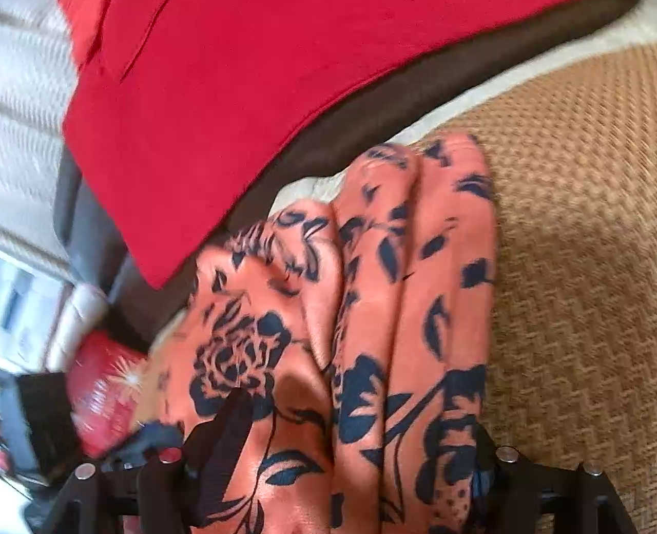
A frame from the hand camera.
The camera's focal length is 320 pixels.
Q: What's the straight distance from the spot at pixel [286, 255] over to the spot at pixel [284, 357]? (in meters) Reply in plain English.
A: The 3D distance between the spot at pixel [286, 255] and the spot at pixel [284, 357] comes to 0.064 m.
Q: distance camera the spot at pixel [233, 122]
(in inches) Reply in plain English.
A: From the lens, the spot at pixel [233, 122] is about 12.8 in away.
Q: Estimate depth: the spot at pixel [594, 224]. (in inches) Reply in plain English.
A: The range from the camera to the spot at pixel [594, 224] is 4.1 in.
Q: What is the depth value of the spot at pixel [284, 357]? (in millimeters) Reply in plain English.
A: Measured from the camera, the spot at pixel [284, 357] is 134 mm away.
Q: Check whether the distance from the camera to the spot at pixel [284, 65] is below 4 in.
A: nope
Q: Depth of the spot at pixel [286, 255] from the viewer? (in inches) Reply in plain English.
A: In this image, the depth of the spot at pixel [286, 255] is roughly 7.0 in.
